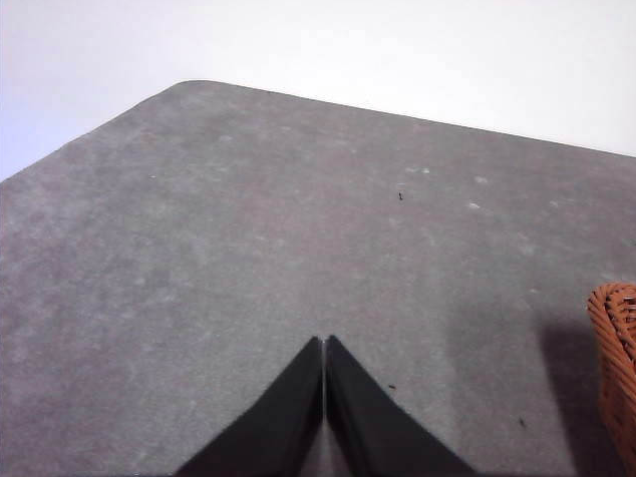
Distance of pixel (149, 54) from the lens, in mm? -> 742 millimeters.
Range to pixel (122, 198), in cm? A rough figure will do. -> 41 centimeters.
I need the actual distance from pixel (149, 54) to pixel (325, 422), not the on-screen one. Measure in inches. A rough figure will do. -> 30 inches.
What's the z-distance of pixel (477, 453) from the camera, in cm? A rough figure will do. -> 24 centimeters.
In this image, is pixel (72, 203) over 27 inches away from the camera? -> No.
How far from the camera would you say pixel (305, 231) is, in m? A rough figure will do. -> 0.40 meters.
